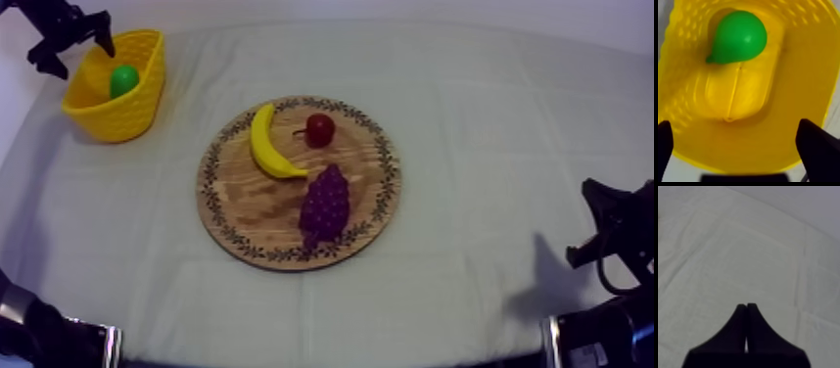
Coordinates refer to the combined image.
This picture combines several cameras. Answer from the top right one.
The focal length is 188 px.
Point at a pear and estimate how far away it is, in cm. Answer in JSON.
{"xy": [739, 38], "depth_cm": 21.0}
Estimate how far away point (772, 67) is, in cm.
29.1
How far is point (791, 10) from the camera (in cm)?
23.0
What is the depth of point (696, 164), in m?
0.185
